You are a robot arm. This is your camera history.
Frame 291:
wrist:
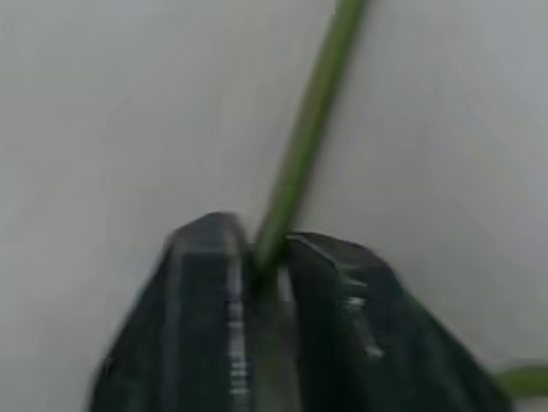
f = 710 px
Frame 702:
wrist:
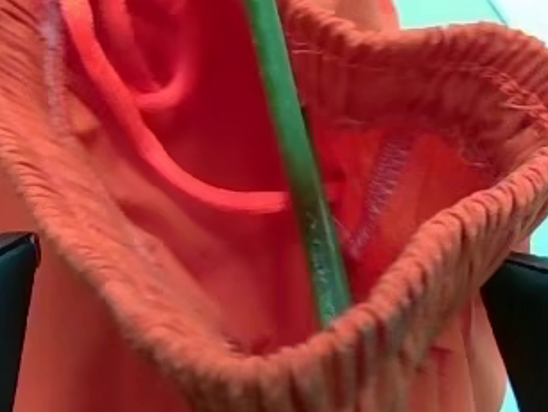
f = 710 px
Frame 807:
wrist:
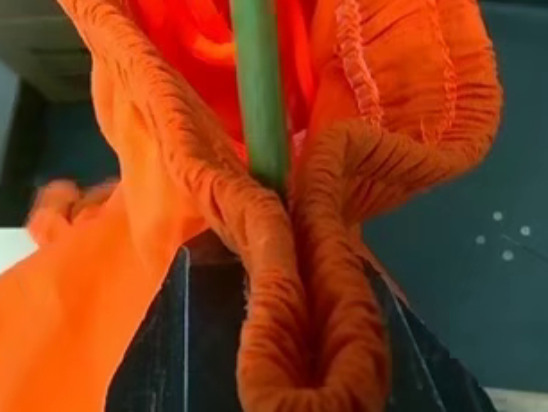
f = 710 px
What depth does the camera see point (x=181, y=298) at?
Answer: 2.7 inches
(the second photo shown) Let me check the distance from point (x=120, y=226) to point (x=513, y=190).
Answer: 2.1 inches
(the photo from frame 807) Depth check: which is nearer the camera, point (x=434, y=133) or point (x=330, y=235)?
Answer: Point (x=330, y=235)
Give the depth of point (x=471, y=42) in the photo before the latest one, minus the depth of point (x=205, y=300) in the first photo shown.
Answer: 1.0 inches
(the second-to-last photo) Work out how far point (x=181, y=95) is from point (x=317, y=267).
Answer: 1.6 inches
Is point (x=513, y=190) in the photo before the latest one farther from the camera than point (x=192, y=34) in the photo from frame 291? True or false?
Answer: False
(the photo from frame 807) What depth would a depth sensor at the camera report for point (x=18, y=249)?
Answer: 14.0 inches
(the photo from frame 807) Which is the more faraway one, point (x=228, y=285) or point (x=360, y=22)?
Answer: Point (x=360, y=22)
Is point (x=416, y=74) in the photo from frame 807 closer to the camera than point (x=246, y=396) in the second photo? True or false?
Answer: False
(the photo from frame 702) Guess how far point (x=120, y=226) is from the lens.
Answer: 4.0 inches
